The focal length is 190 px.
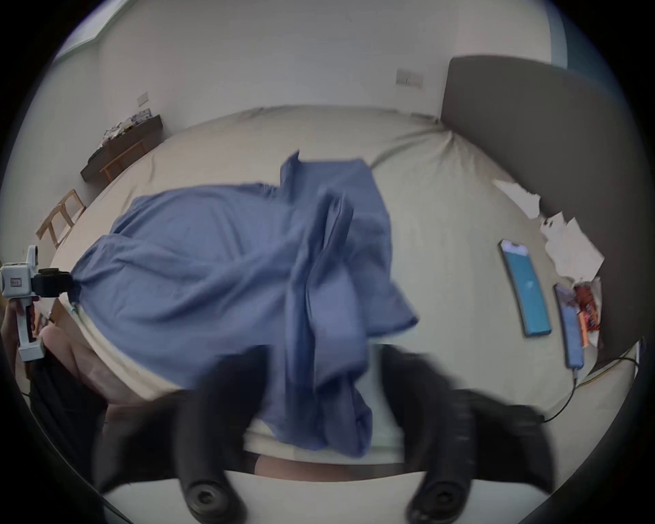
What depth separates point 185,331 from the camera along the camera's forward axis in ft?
0.63

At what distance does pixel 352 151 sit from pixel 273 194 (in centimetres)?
25.2

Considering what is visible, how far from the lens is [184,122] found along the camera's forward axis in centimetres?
104.2

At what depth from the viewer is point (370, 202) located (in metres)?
0.31

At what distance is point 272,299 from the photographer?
21.9cm

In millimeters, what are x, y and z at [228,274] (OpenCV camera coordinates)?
(-130, 15, 230)

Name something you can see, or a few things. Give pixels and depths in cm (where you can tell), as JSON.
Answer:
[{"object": "cable", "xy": [569, 399]}, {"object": "shirt", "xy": [212, 276], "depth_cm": 23.1}]

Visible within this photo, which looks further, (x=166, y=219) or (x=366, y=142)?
(x=366, y=142)

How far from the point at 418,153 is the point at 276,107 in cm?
107.4

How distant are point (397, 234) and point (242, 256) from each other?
21.9 centimetres

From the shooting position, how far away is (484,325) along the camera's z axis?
170 mm

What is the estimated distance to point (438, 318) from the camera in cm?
18.1

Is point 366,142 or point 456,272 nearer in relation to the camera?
point 456,272

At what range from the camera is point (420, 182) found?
347 millimetres

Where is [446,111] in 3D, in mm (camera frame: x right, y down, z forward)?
(742, -946, 812)

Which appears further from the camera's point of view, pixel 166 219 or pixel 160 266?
pixel 166 219

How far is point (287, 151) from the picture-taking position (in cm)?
43.4

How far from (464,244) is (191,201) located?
0.49 meters
